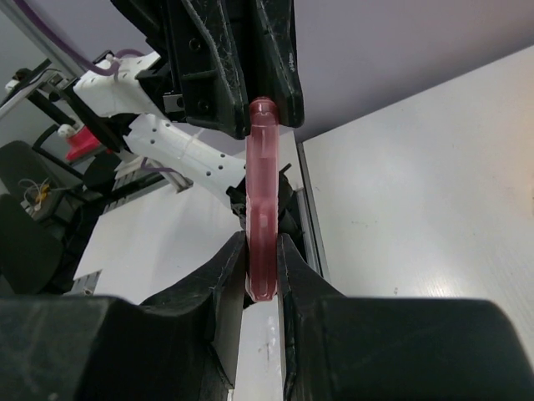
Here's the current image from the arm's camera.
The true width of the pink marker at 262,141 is 12 millimeters.
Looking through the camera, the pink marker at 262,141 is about 127 millimeters away.
